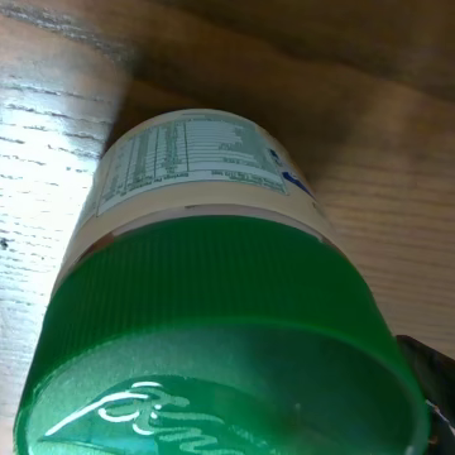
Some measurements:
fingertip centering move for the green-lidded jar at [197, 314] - 0.4 cm right and 3.8 cm up
